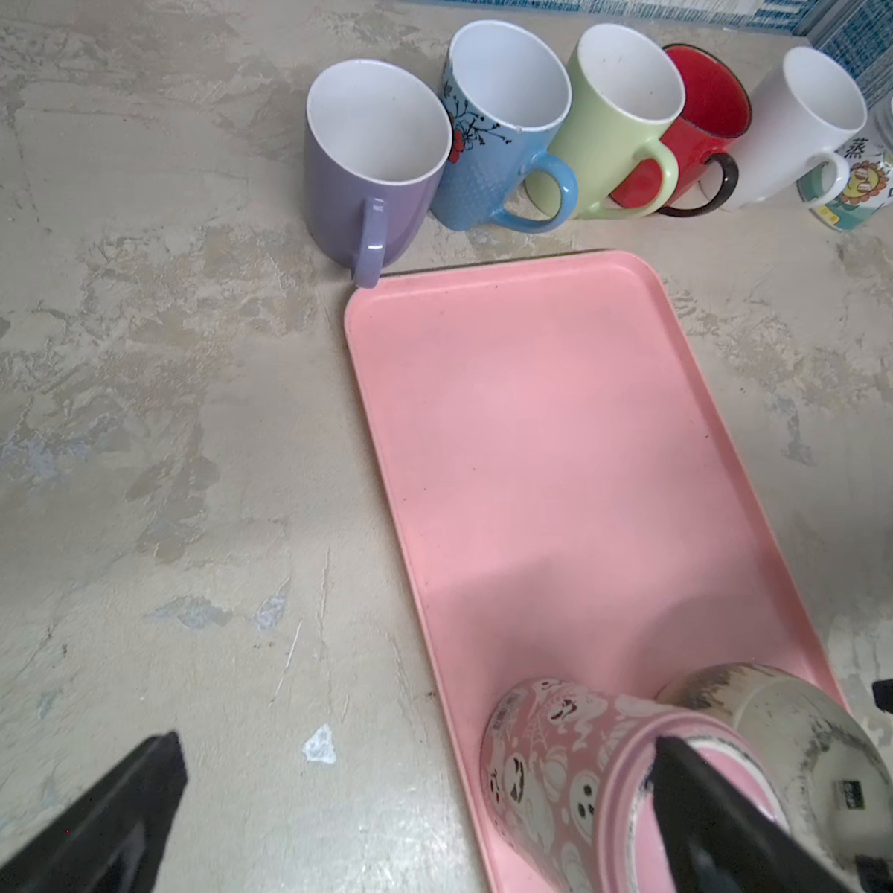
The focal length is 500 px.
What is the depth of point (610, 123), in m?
0.329
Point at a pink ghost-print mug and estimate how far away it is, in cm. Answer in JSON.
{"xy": [565, 754], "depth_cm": 21.1}
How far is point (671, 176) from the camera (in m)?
0.337
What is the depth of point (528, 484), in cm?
33.7
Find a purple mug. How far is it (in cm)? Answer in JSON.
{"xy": [377, 122], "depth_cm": 32.8}
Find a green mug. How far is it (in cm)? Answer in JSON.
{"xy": [625, 76], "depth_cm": 36.8}
